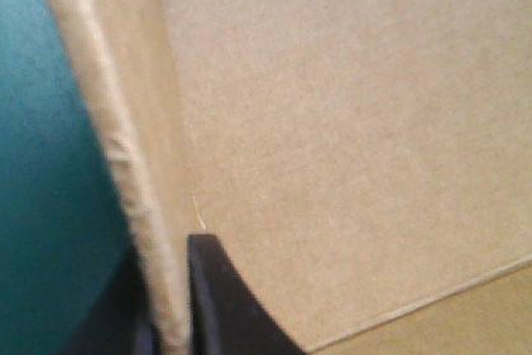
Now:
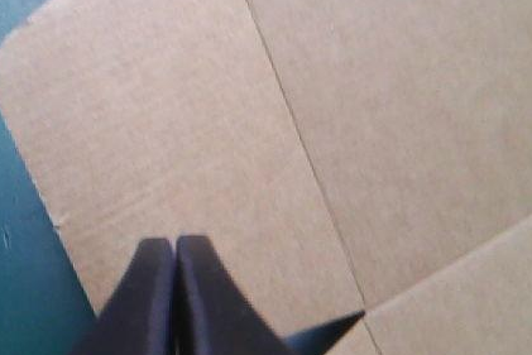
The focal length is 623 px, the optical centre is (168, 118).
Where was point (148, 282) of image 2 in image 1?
on the gripper
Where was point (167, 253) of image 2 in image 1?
on the gripper
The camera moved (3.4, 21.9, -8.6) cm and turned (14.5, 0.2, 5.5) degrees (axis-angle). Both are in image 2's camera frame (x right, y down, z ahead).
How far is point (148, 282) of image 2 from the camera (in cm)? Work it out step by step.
In image 1: it moves with the camera, so can't triangulate
Depth ≈ 9.6 cm
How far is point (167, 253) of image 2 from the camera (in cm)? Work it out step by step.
In image 1: it moves with the camera, so can't triangulate
Depth ≈ 10.8 cm
